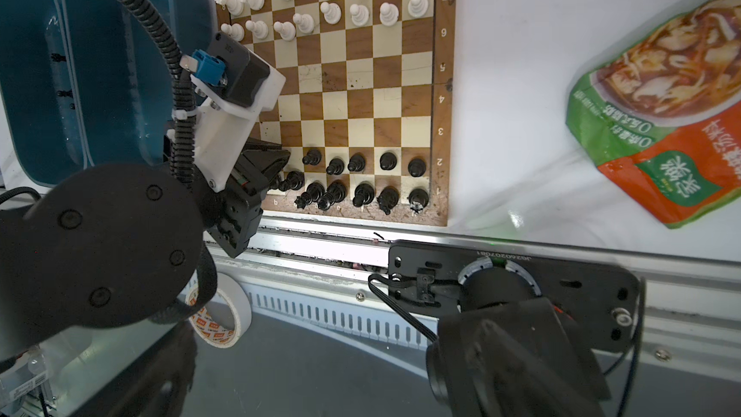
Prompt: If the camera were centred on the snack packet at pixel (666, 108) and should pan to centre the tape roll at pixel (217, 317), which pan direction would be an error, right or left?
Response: Right.

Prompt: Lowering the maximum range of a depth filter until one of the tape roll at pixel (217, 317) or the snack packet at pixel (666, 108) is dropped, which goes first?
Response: The tape roll.

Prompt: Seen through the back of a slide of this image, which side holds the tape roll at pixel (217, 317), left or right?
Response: Right.

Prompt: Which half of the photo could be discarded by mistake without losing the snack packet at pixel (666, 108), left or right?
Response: Left.

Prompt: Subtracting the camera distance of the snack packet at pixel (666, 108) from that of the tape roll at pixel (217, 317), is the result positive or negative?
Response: Positive.

